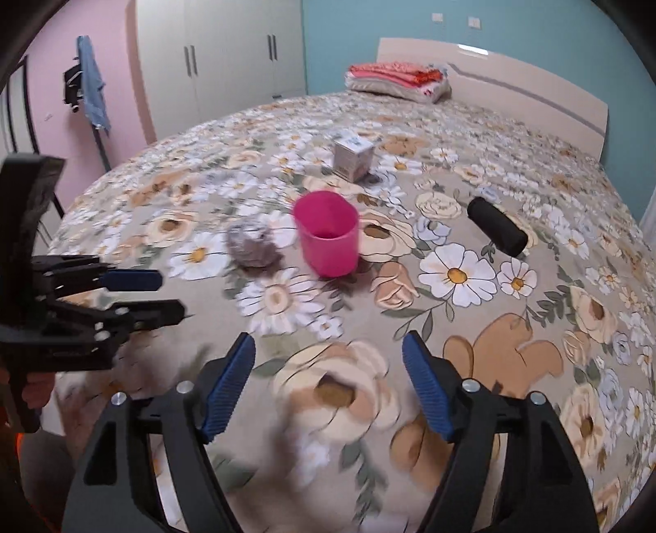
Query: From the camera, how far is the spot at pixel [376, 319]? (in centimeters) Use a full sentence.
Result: The spot at pixel [376, 319] is at a depth of 18 centimeters.
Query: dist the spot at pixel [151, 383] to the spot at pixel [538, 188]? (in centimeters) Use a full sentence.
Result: The distance separating the spot at pixel [151, 383] and the spot at pixel [538, 188] is roughly 68 centimeters.
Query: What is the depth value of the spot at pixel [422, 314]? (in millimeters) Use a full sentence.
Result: Looking through the camera, the spot at pixel [422, 314] is about 186 millimeters away.
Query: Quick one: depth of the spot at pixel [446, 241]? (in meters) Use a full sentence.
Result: Seen from the camera, the spot at pixel [446, 241] lies at a depth of 0.25 meters.
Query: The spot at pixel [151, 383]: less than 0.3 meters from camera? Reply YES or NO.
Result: YES
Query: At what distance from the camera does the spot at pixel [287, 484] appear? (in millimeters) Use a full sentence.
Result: The spot at pixel [287, 484] lies at roughly 101 millimeters from the camera.
